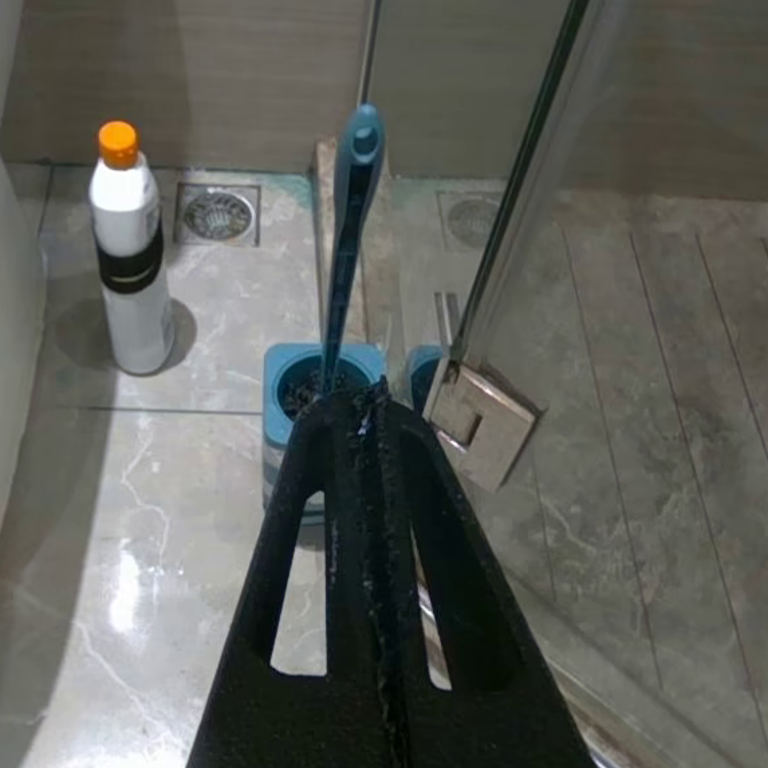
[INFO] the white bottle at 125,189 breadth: 5.5 cm
